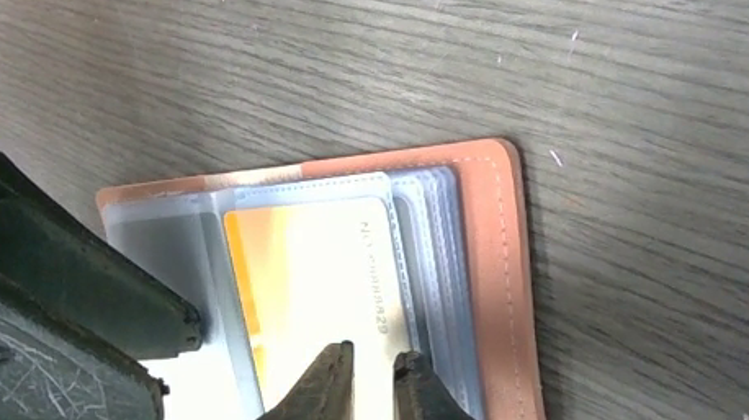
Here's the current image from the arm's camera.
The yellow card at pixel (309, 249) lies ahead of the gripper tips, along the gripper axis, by 1.1 in.
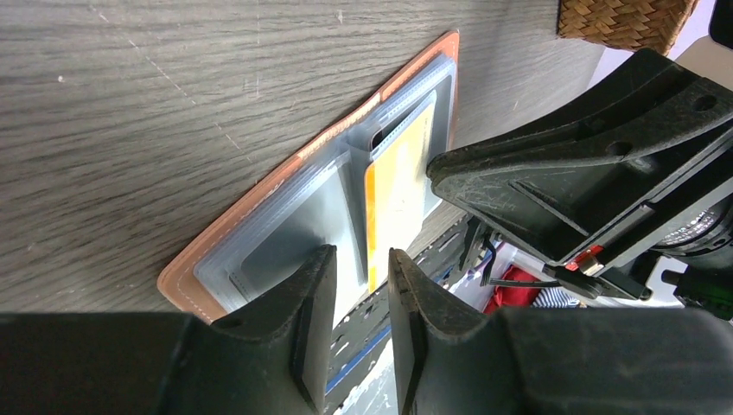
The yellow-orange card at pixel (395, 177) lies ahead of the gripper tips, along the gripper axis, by 1.5 in.
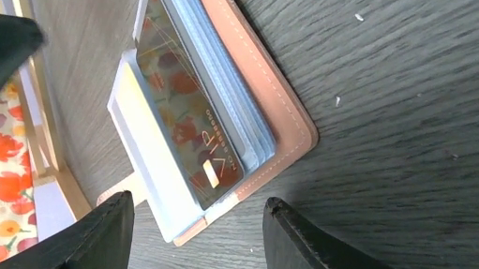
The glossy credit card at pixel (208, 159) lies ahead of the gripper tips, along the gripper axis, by 0.9 in.
